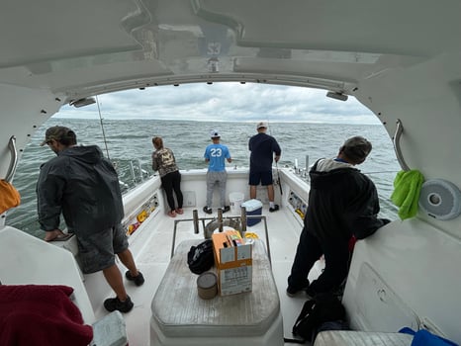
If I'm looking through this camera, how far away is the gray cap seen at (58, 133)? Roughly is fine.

approximately 192 cm

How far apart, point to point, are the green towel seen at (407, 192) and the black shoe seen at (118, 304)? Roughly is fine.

approximately 241 cm

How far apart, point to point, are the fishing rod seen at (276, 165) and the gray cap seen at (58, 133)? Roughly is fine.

approximately 326 cm

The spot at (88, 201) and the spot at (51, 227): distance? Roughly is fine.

approximately 35 cm

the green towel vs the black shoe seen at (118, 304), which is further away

the black shoe

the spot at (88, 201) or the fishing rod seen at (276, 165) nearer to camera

the spot at (88, 201)

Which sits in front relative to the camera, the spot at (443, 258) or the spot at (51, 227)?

the spot at (443, 258)

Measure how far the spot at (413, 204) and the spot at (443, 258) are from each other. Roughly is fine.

approximately 30 cm

